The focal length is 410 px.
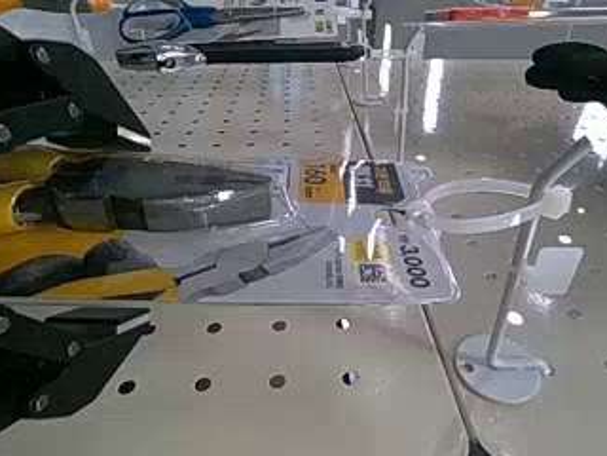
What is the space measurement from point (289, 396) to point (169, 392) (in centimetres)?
4.6

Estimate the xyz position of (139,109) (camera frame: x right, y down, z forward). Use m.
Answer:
(-0.169, -0.123, 0.432)

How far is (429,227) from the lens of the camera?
111mm

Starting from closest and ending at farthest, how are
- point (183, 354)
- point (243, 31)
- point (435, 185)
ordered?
1. point (183, 354)
2. point (435, 185)
3. point (243, 31)

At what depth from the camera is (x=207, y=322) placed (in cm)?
18.8

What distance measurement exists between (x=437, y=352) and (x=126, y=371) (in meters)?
0.128

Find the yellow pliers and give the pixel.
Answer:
(148,194)

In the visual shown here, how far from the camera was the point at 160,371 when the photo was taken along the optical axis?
16.7cm

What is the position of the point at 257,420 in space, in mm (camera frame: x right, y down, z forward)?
(-17, 70, 149)

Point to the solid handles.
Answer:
[6, 228]

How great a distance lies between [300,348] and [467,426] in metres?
0.071

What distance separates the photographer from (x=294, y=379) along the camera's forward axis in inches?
6.41

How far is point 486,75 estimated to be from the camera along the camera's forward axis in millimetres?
534

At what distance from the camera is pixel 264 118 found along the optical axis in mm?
406

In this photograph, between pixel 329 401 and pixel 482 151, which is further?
pixel 482 151

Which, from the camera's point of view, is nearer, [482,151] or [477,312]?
[477,312]

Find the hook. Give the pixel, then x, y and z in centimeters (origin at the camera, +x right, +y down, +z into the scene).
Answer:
(524, 257), at (6.9, 0.9, 12.4)

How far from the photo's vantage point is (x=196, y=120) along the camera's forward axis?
15.88 inches

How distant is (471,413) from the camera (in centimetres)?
14.8

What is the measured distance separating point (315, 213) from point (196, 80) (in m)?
0.468
